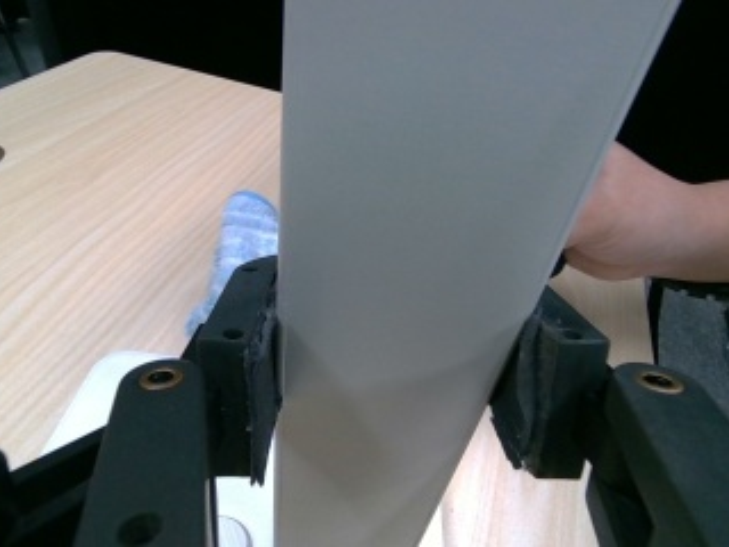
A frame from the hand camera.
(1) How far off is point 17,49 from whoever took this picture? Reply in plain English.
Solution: Its depth is about 1814mm.
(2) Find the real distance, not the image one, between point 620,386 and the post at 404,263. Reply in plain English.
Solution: It's about 35mm.
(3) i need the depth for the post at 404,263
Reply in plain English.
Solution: Its depth is about 76mm.
